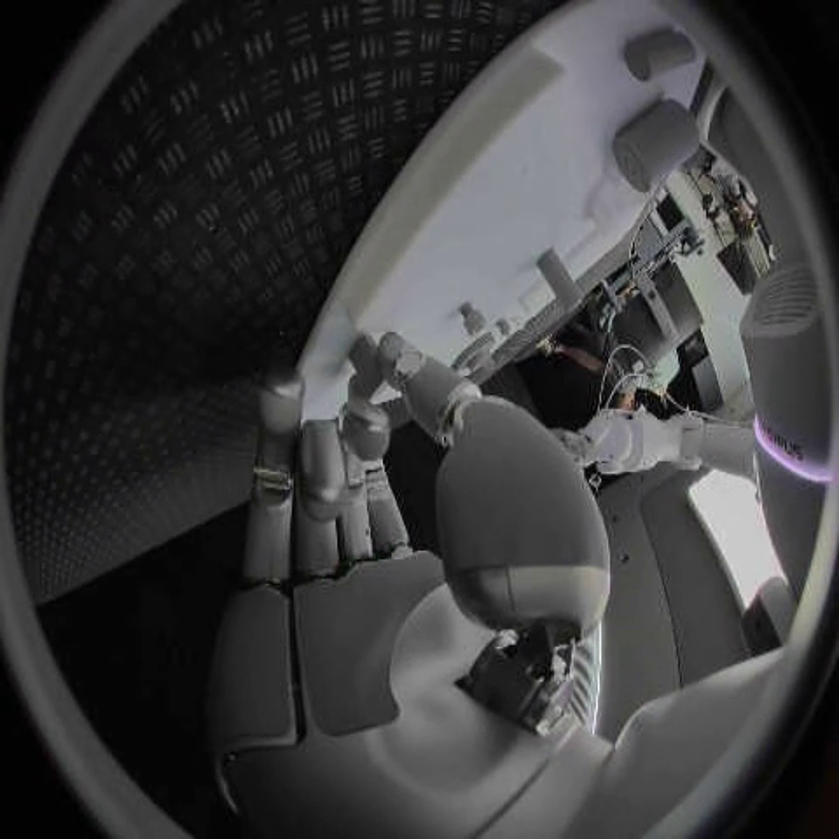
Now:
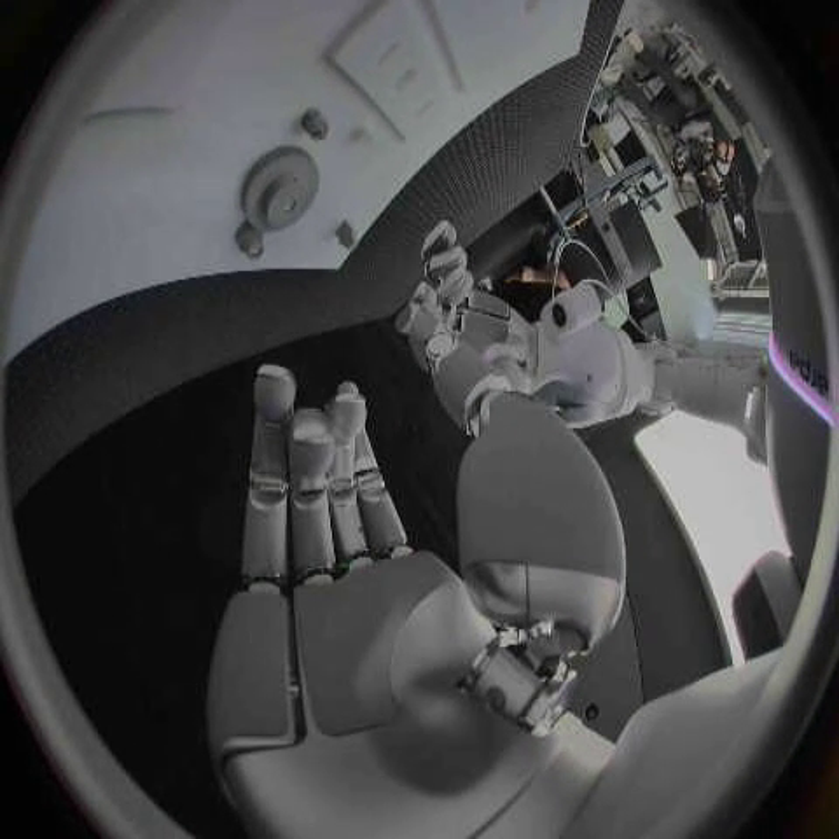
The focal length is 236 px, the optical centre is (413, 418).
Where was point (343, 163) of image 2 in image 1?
[500, 331]
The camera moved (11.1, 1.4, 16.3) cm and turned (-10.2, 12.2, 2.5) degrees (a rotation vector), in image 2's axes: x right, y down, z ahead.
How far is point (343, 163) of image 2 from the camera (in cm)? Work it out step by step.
Match in image 1: (500, 331)
Lens distortion: too large to triangulate
Depth ≈ 15.2 cm
